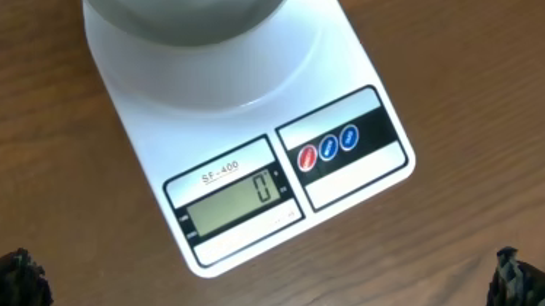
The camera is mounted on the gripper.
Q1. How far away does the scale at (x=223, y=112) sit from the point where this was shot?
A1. 0.269 meters, roughly.

